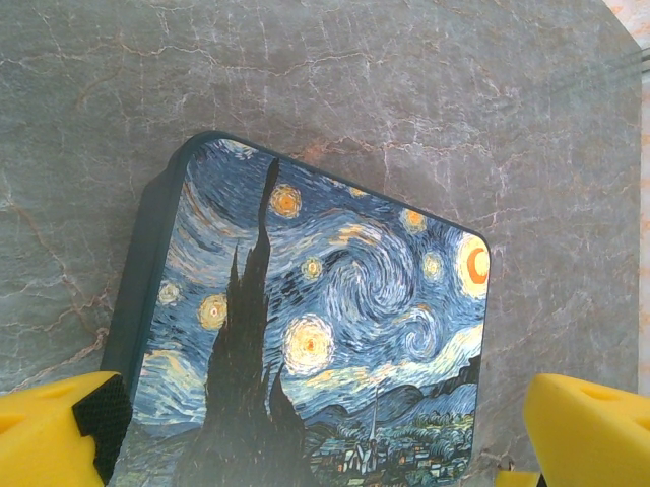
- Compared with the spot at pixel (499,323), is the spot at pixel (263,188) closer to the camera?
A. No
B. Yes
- B. Yes
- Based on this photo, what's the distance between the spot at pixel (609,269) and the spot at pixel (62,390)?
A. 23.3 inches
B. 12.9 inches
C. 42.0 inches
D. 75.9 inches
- A. 23.3 inches
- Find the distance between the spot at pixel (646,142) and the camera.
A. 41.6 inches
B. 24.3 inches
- B. 24.3 inches
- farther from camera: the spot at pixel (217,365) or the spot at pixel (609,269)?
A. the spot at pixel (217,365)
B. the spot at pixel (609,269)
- B. the spot at pixel (609,269)
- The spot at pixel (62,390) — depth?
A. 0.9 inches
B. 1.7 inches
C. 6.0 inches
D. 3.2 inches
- D. 3.2 inches
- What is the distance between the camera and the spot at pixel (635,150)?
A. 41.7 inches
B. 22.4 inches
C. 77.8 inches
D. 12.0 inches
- B. 22.4 inches
